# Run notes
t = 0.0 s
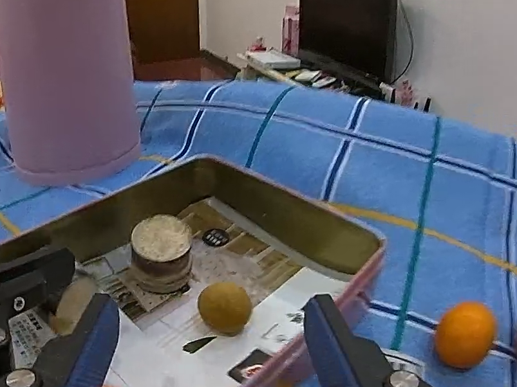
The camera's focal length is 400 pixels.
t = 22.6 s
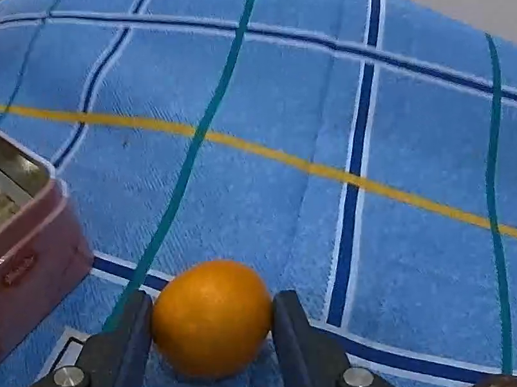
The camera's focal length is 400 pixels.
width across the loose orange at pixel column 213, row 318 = 4 cm
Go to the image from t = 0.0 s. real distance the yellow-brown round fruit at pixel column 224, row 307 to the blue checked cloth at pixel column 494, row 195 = 24 cm
